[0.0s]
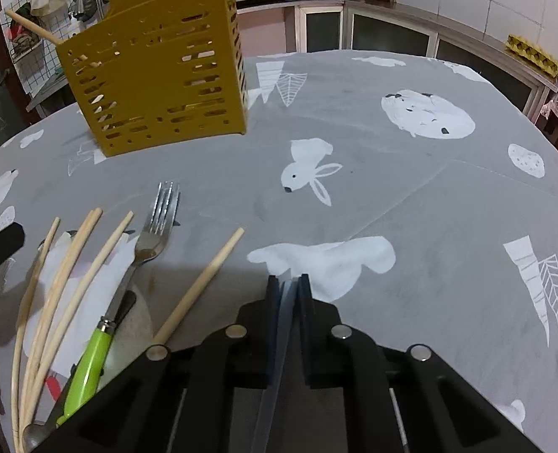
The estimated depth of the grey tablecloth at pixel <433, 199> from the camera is 155 mm.
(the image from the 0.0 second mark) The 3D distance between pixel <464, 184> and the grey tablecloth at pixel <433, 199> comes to 40 mm.
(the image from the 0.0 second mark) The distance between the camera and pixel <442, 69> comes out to 292 mm.
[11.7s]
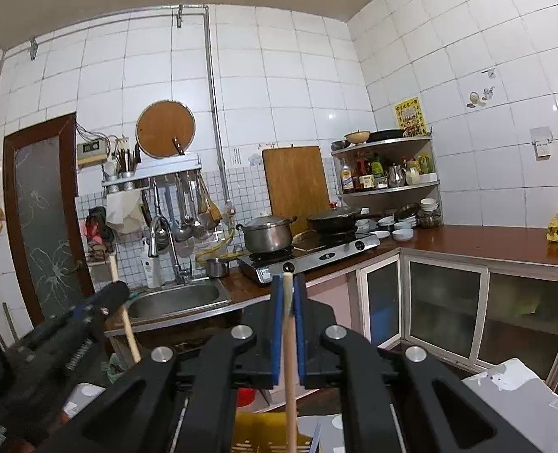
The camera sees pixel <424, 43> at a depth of 1292 mm.
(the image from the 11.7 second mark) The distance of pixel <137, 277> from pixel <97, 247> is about 333 mm.
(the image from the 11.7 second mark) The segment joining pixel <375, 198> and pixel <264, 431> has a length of 1891 mm.
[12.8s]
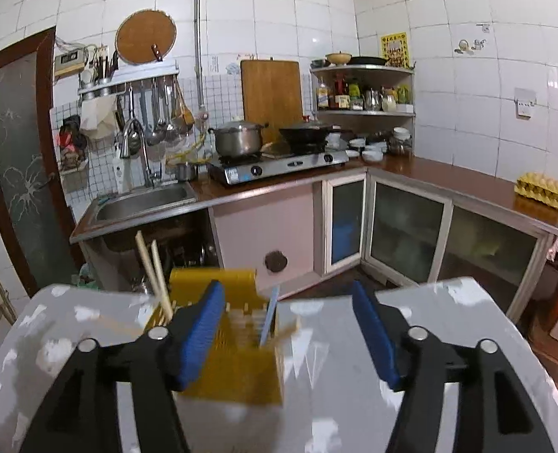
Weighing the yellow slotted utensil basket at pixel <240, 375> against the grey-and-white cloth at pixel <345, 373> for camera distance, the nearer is the yellow slotted utensil basket.
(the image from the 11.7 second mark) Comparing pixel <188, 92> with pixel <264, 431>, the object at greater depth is pixel <188, 92>.
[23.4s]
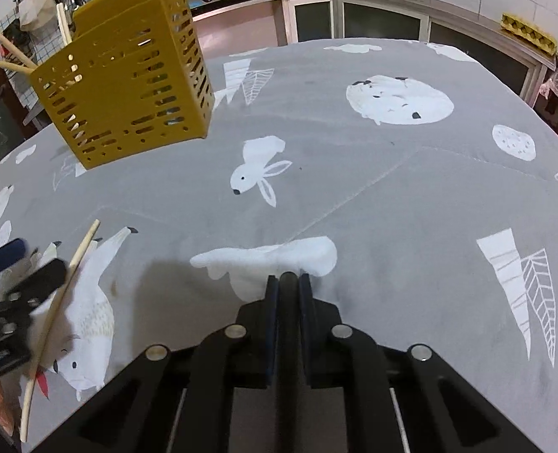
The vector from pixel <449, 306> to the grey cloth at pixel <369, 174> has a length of 97 mm.
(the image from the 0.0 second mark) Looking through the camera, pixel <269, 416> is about 94 mm away.
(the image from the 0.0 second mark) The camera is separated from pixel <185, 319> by 123 mm.
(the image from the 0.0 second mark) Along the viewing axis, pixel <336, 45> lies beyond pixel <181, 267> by 1014 mm.
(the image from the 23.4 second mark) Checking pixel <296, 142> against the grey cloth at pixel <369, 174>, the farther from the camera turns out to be pixel <296, 142>.
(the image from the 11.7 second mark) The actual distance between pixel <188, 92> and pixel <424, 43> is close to 1691 mm.
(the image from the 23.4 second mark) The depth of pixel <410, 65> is 247 mm.
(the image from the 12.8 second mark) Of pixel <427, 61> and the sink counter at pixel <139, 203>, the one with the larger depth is pixel <427, 61>.
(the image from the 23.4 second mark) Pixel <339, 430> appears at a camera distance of 86 mm.
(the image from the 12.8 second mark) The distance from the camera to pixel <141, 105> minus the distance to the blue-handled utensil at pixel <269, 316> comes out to 887 mm.
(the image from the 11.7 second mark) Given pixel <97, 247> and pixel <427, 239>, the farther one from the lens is pixel <427, 239>.
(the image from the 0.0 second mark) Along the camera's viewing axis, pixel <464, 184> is 161 mm out.
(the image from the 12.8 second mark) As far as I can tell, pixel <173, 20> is 1068 mm from the camera.
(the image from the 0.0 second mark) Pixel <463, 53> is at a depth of 676 mm.
